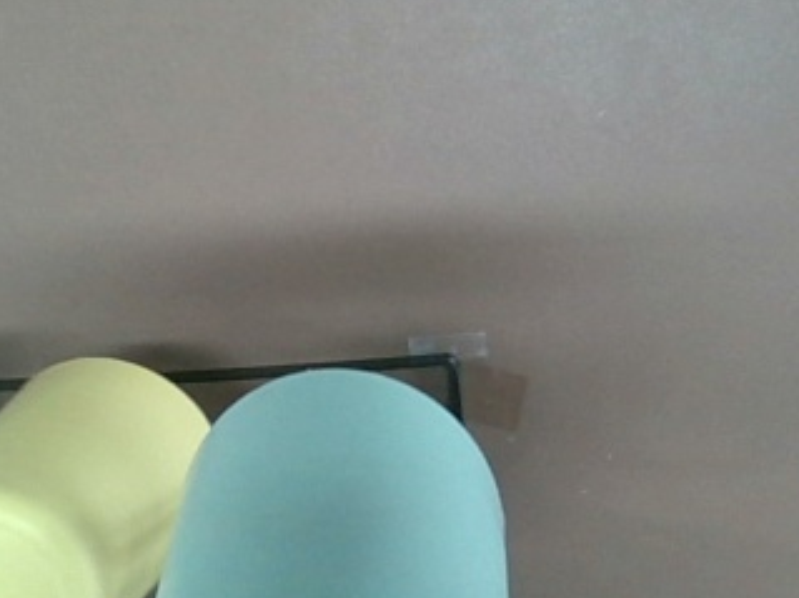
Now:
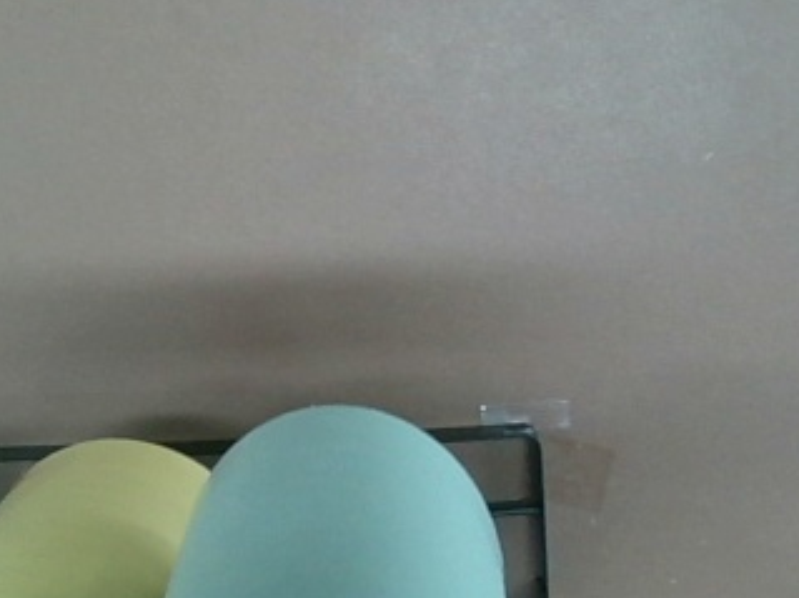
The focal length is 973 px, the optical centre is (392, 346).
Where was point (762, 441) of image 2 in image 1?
[659, 367]
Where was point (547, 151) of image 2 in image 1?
[459, 113]
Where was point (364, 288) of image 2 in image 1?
[304, 237]
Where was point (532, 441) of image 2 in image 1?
[451, 368]
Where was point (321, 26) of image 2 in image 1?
[259, 7]
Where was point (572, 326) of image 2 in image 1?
[486, 267]
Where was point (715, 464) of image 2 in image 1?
[617, 387]
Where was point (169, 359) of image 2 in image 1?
[139, 301]
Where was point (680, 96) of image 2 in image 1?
[575, 61]
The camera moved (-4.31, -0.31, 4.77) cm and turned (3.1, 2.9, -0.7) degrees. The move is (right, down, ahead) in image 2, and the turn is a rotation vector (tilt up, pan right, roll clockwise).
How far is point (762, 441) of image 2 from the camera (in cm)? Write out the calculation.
Match in image 1: (659, 367)
Lens distortion: small
Corrected for the turn = (659, 367) rotated by (-3.1, -2.9, 0.7) degrees = (607, 422)
Parallax in x = 607 - 762 = -155 px
Pixels from centre = 607 - 392 = 215 px
Depth = (focal length * move right - pixels from centre * move ahead) / parallax = (973 * (-4.31) - 215 * 4.77) / (-155) = (-4193.63 - 1025.55) / (-155) = -5219.18 / (-155) = 33.7 cm
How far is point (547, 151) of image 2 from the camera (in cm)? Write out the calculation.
Match in image 1: (459, 113)
Lens distortion: small
Corrected for the turn = (459, 113) rotated by (-3.1, -2.9, 0.7) degrees = (412, 169)
Parallax in x = 412 - 547 = -135 px
Pixels from centre = 412 - 392 = 20 px
Depth = (focal length * move right - pixels from centre * move ahead) / parallax = (973 * (-4.31) - 20 * 4.77) / (-135) = (-4193.63 - 95.4) / (-135) = -4289.03 / (-135) = 31.8 cm
